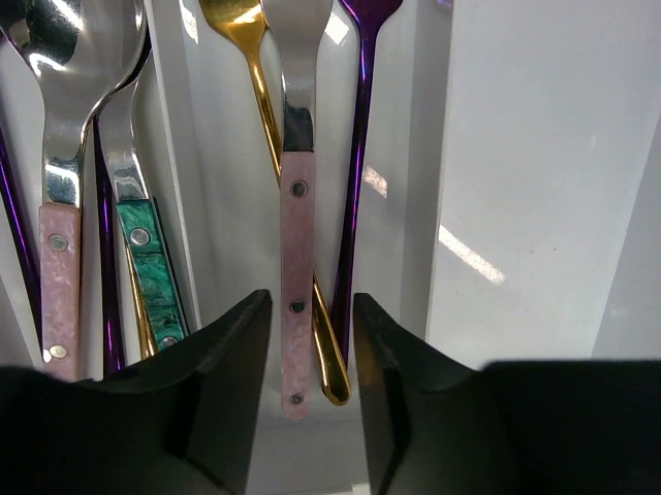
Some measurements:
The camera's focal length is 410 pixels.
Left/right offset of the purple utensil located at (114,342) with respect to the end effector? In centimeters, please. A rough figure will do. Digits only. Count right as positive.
-8
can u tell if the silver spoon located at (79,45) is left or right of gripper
left
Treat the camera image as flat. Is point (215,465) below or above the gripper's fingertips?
below
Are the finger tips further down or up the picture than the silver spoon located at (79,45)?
down
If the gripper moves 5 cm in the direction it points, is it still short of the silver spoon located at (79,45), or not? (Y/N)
N
